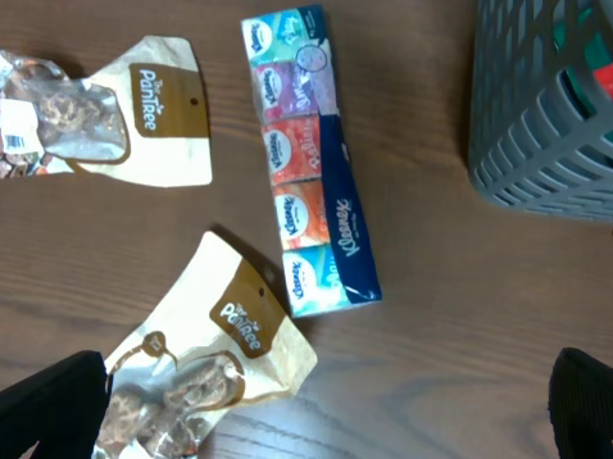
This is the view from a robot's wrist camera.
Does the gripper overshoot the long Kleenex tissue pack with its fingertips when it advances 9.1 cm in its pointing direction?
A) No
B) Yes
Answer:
A)
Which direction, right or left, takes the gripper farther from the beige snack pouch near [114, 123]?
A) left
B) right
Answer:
B)
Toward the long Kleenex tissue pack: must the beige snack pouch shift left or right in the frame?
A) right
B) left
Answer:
A)
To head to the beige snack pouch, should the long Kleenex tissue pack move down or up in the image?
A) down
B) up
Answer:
B)
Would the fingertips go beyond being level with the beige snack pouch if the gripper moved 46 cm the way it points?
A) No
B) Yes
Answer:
B)
